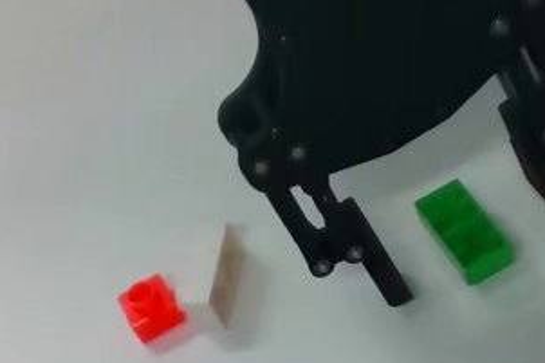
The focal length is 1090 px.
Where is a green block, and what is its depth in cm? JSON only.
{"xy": [462, 230], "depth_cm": 32.0}
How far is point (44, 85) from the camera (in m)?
0.43
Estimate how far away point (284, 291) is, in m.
0.34
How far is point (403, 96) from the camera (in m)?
0.25
